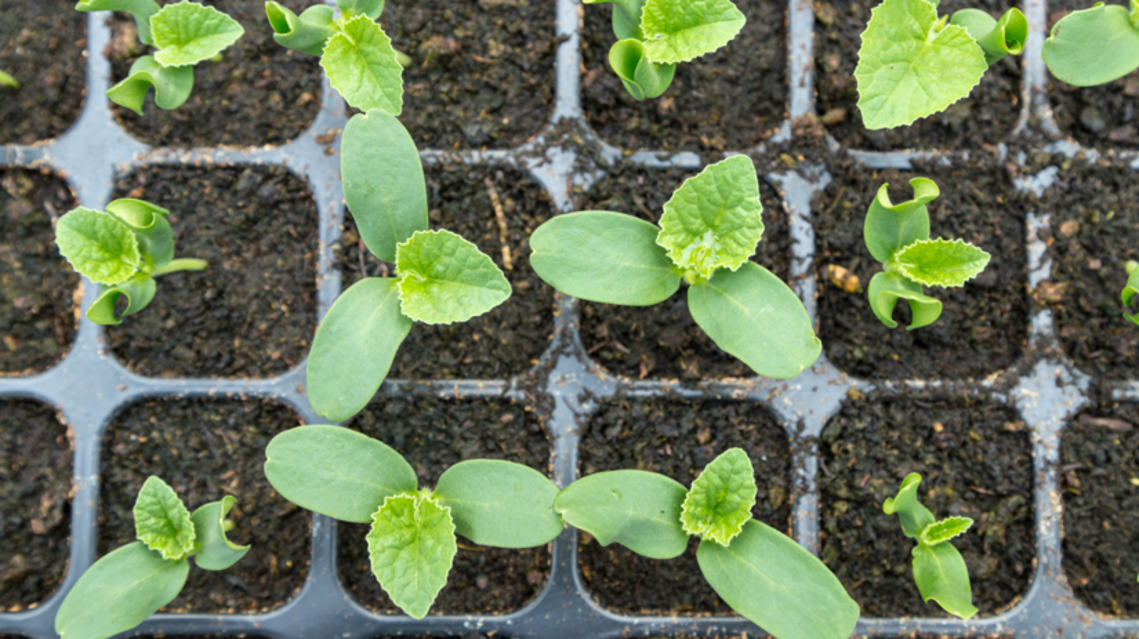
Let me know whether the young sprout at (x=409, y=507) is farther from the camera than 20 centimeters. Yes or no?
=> no
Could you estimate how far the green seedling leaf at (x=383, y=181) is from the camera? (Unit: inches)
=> 5.3 inches
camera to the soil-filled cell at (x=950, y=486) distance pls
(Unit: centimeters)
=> 16.0 centimeters
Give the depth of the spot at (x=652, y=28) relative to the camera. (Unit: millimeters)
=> 138 millimeters
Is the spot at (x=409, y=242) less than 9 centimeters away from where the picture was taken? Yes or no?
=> no
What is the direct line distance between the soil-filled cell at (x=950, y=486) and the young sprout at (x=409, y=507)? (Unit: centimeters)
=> 10.5 centimeters
